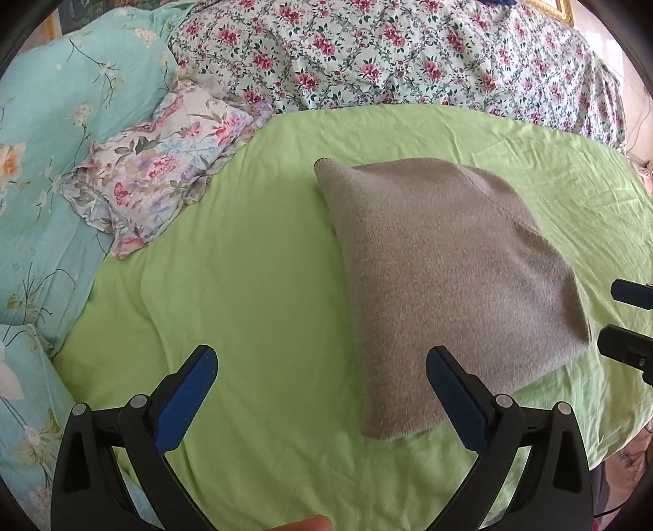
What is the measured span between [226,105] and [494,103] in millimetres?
687

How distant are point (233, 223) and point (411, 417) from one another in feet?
1.10

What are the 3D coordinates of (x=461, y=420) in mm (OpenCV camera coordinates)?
(52, 54, 71)

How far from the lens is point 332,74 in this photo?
1.410 ft

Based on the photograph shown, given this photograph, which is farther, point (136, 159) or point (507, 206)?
point (136, 159)

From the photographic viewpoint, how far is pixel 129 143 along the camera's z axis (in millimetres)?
332

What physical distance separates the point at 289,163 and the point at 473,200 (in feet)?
1.01

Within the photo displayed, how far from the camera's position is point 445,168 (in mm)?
280

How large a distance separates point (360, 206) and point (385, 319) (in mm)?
119

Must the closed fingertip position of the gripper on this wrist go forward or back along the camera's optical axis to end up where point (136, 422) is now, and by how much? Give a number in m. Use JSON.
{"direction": "back", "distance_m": 0.079}

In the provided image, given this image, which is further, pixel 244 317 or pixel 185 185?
pixel 185 185

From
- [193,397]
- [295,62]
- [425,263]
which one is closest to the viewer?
[193,397]

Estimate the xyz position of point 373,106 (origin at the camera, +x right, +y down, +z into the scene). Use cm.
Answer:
(12.1, -39.1, 48.9)

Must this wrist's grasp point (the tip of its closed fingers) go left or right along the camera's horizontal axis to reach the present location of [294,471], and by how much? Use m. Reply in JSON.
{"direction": "left", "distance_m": 0.023}

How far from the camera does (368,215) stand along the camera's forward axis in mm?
235

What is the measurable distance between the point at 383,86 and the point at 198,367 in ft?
2.06

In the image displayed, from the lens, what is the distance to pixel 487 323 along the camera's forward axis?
0.571 ft

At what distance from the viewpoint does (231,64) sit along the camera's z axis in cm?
41.8

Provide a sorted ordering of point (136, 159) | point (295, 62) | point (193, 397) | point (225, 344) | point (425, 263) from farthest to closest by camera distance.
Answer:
1. point (295, 62)
2. point (136, 159)
3. point (225, 344)
4. point (425, 263)
5. point (193, 397)

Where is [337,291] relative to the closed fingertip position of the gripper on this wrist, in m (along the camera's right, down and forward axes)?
(0.017, -0.017, 0.137)

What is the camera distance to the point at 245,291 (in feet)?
0.93

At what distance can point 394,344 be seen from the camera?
17.4 centimetres

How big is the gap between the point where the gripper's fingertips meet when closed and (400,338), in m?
0.07

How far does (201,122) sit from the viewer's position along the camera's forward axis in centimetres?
42.4

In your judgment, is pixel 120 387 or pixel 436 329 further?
pixel 120 387

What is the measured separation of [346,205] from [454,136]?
0.35 metres

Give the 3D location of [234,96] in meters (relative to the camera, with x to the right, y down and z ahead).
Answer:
(-0.216, -0.440, 0.487)
